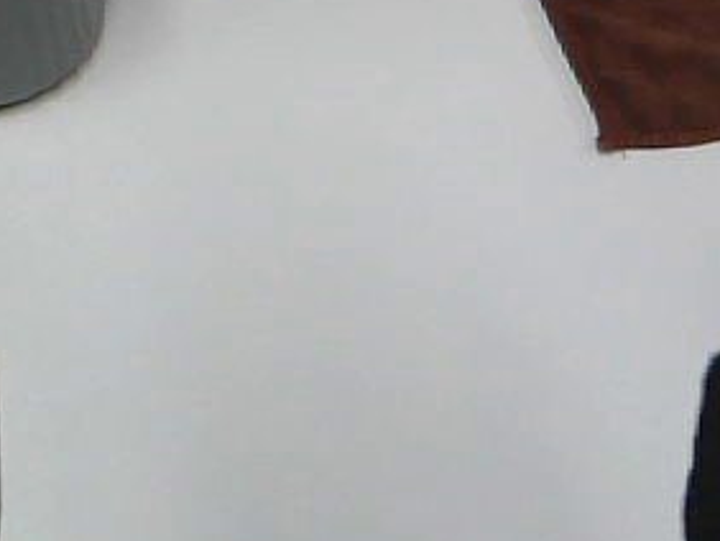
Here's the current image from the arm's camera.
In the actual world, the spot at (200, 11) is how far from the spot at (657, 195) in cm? Around 19.4 cm, point to point.
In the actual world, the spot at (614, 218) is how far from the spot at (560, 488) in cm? Around 10.3 cm, point to point.
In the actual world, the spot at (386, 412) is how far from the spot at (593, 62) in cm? Around 16.9 cm, point to point.
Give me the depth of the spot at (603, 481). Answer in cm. Maybe 38.8 cm.
